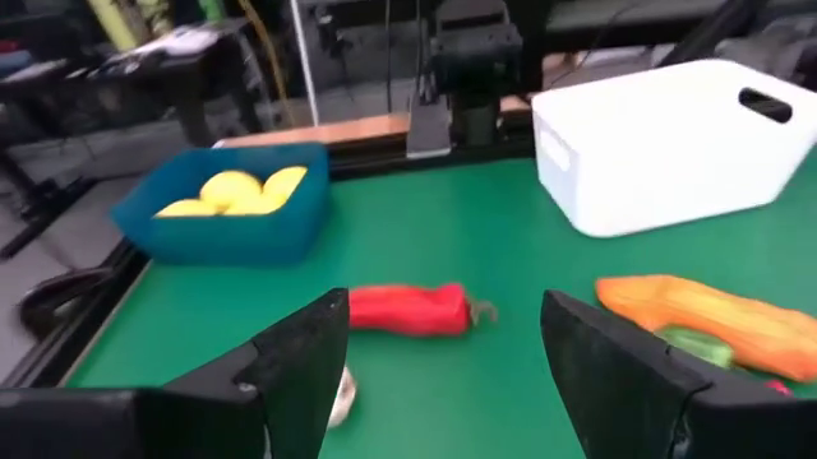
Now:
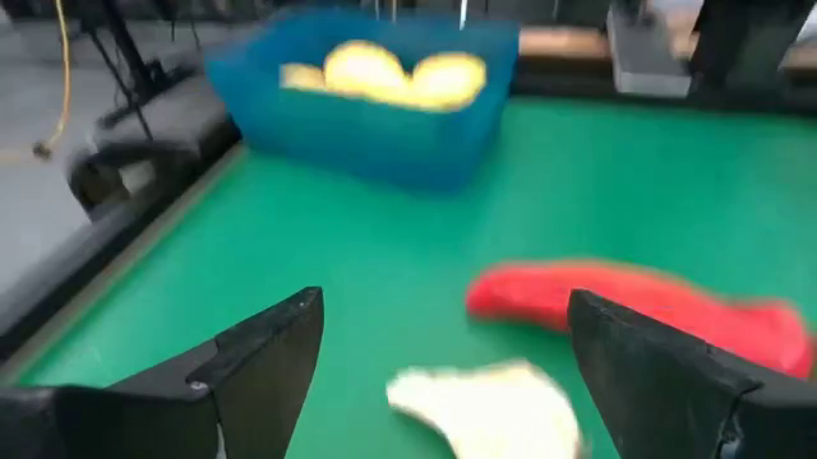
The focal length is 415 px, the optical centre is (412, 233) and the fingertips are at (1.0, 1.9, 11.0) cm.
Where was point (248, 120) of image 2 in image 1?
[148, 244]
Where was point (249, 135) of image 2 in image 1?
[152, 254]
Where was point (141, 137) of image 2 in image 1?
[62, 270]
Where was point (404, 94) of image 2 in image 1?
[256, 201]
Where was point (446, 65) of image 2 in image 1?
[284, 175]
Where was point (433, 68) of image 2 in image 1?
[276, 178]
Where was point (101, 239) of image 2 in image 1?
[51, 351]
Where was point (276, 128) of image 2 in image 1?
[170, 245]
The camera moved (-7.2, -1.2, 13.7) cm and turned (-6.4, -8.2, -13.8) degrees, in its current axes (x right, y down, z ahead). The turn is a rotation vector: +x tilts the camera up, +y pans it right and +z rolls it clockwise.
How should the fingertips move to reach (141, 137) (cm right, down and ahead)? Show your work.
Match in image 1: (62, 270)
Lens distortion: small, but the shift is too small to rely on once the turn is undone
Depth by eye ≈ 27.1 cm
Right of the camera ≈ -17.9 cm
Down from the camera ≈ -6.4 cm
Offset = (right, down, depth) - fingertips = (-17.9, -6.4, 27.1) - (1.0, 1.9, 11.0) = (-18.9, -8.3, 16.1) cm
Would the fingertips close on that exact spot? no
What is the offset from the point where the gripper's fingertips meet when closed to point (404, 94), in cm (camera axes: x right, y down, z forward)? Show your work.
Match in image 1: (256, 201)
Lens distortion: small
With the camera's turn undone = (256, 201) rotated by (6.4, 8.2, 13.8) degrees = (335, 128)
Disparity in x = 335 - 404 = -69 px
Pixels from centre = 335 - 412 = -77 px
Depth = (focal length · move right - pixels from centre · move ahead) / disparity = (415 · (-7.2) - (-77) · 13.7) / (-69) = (-2988 - (-1054.9)) / (-69) = -1933.1 / (-69) = 28.0 cm
Right of the camera = (x - centre x) · depth / focal length = (404 - 412) · 28.0 / 415 = -0.5 cm
Down from the camera = (y - centre y) · depth / focal length = (94 - 233) · 28.0 / 415 = -9.4 cm
Offset = (right, down, depth) - fingertips = (-0.5, -9.4, 28.0) - (1.0, 1.9, 11.0) = (-1.5, -11.3, 17.0) cm
Would the fingertips close on that exact spot? no
